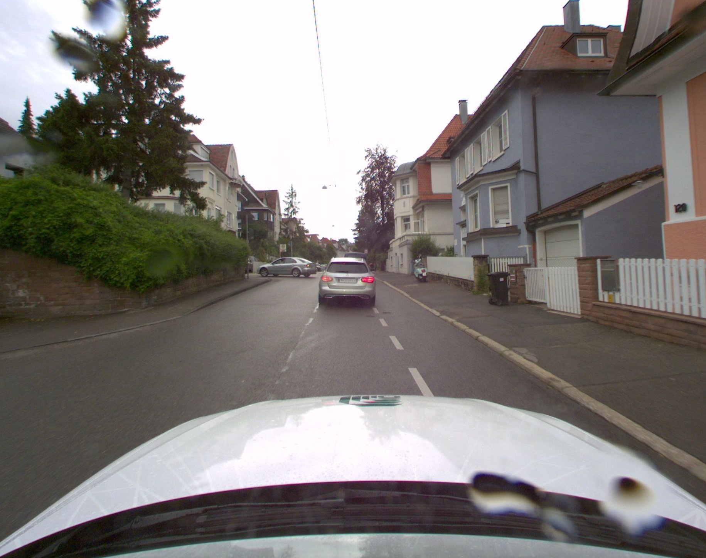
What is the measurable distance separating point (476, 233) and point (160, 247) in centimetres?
1175

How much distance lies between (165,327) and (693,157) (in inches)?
442

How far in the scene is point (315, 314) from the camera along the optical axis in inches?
381

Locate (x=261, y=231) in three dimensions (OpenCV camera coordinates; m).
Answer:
(-10.80, -5.73, 44.72)

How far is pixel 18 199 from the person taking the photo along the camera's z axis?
1000cm

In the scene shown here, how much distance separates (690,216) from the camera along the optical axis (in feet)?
23.2

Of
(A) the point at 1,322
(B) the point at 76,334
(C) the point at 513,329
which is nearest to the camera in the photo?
(C) the point at 513,329

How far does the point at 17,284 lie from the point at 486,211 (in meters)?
15.8

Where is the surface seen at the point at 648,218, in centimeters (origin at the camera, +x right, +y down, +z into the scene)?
(872, -177, 1060)

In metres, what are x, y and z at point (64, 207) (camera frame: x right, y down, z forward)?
(-7.83, -1.96, 10.37)

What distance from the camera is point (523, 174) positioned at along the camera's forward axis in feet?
44.5

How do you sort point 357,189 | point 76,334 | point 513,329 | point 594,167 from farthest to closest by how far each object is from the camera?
point 357,189 > point 594,167 > point 76,334 > point 513,329

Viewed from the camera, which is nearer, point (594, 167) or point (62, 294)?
point (62, 294)

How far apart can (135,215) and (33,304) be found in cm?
398

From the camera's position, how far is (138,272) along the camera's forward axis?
10.7m

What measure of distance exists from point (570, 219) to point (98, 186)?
15661 mm

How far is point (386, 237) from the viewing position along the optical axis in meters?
39.9

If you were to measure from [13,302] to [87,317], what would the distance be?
2938mm

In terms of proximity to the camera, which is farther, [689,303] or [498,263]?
[498,263]

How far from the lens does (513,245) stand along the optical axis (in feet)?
47.0

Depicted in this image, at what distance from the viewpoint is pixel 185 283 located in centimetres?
1376

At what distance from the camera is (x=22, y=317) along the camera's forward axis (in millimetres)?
10269

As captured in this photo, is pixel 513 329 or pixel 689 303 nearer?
pixel 689 303
